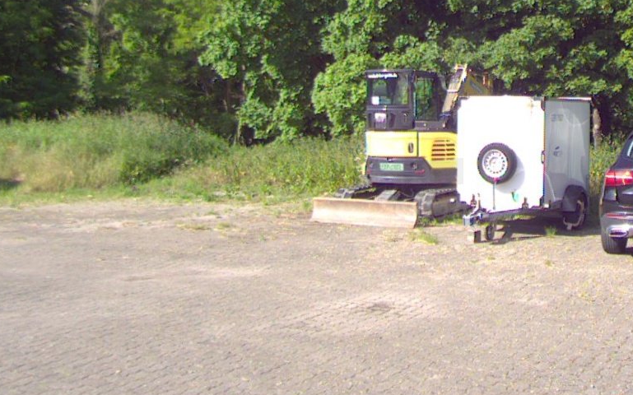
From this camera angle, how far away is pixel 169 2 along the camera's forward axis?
35.8 meters

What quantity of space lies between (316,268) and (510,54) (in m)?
13.8

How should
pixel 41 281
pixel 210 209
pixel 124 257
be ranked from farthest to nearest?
pixel 210 209 → pixel 124 257 → pixel 41 281

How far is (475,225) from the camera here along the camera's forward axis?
11.3 m

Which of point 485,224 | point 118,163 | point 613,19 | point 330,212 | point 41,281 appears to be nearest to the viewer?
point 41,281

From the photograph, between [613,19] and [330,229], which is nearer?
[330,229]

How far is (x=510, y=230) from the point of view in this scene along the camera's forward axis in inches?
460

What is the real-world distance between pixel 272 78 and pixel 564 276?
2260cm

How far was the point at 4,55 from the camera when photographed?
34595mm

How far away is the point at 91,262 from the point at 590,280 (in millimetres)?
5775

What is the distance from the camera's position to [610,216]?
9184 mm

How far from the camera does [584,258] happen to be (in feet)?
30.0

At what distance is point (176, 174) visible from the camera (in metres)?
19.8

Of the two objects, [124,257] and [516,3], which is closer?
[124,257]

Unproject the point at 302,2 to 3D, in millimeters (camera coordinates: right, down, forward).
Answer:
(-419, -6286, 27451)

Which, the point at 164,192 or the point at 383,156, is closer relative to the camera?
the point at 383,156

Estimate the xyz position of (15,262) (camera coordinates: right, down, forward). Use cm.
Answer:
(-331, 67, 1016)

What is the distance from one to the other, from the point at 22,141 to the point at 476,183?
543 inches

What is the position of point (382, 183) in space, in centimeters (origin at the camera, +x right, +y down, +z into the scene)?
(122, -25, 1483)

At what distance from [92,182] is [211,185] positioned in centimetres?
276

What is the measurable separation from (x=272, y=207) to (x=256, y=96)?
15.1m

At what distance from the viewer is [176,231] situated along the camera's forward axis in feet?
39.8

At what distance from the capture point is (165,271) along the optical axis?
960 cm
